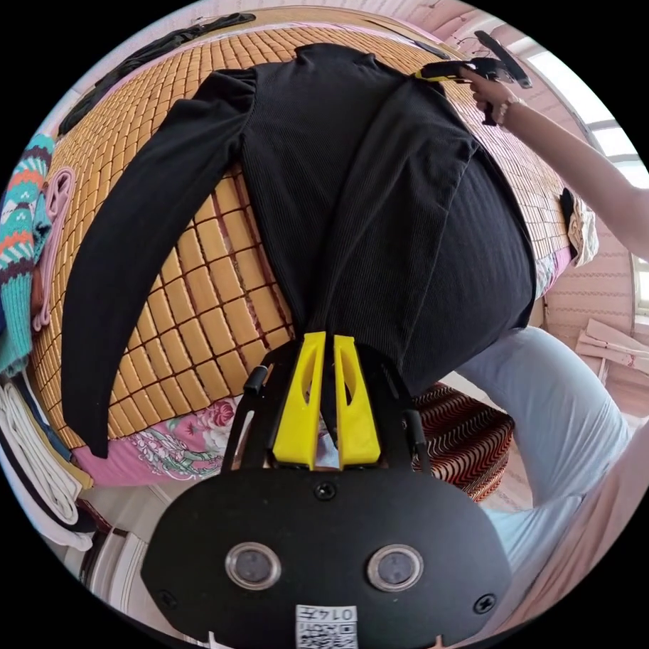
Check if pixel x=458, y=200 is closer to camera than pixel x=197, y=389.
1: No
2: Yes
=> 1
Does the camera see pixel x=426, y=216 from a shorter distance than pixel x=428, y=355?
1: Yes
2: No
=> 1
Range to pixel x=406, y=261?
1: 21 centimetres
2: 13 centimetres
=> 1
What's the range from the camera to pixel x=424, y=188?
1: 21 centimetres
2: 137 centimetres
3: 73 centimetres
4: 39 centimetres
=> 1
How far do you reckon pixel x=458, y=200 is from pixel x=428, y=355?
1: 8 centimetres
2: 14 centimetres
3: 24 centimetres
=> 3
What's the camera depth reading for pixel x=325, y=291?
1: 11 centimetres
2: 19 centimetres
=> 2
